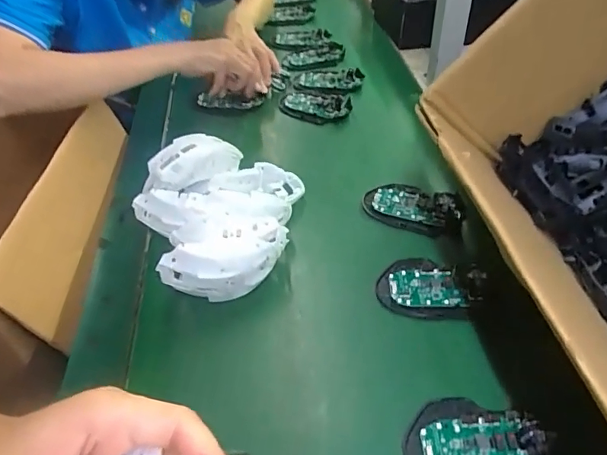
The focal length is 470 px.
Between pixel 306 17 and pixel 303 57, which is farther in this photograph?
pixel 306 17

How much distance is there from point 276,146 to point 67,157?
10.94 inches

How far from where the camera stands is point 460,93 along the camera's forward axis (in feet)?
1.50

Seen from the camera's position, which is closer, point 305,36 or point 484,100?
point 484,100

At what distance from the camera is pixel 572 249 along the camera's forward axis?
1.331ft

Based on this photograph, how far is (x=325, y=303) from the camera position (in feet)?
1.49

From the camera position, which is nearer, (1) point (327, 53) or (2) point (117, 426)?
(2) point (117, 426)

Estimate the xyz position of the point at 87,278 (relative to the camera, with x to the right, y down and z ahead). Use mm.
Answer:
(-222, 53, 492)

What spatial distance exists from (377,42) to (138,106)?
47.3 centimetres

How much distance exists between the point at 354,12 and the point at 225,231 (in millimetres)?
787

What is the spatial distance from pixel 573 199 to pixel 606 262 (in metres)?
0.08

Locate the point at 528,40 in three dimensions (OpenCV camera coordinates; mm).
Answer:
(203, -169, 417)

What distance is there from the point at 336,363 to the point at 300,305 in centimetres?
6.5

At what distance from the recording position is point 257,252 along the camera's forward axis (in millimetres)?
438

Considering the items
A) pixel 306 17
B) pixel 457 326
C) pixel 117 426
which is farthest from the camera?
pixel 306 17

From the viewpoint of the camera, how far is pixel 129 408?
226mm

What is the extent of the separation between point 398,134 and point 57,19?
47.2cm

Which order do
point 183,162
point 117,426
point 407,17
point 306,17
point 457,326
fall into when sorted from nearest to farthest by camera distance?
point 117,426 → point 457,326 → point 183,162 → point 407,17 → point 306,17

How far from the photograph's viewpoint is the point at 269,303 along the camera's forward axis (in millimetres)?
462

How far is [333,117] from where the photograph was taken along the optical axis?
705 millimetres

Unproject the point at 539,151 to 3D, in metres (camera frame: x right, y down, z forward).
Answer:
(0.246, -0.079, 0.478)

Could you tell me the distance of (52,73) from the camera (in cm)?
56.9

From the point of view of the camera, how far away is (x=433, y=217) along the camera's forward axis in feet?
1.73
